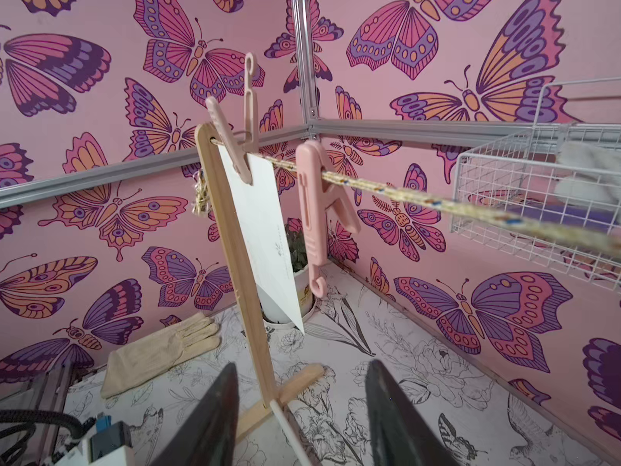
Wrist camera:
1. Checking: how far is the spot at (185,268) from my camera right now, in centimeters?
68.9 cm
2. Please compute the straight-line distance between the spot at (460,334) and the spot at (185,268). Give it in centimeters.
66.7 cm
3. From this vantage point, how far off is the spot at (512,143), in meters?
0.351 m
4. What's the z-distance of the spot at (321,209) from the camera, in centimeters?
12.7 cm
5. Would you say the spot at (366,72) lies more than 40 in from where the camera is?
no
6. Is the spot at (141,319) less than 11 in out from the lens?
no
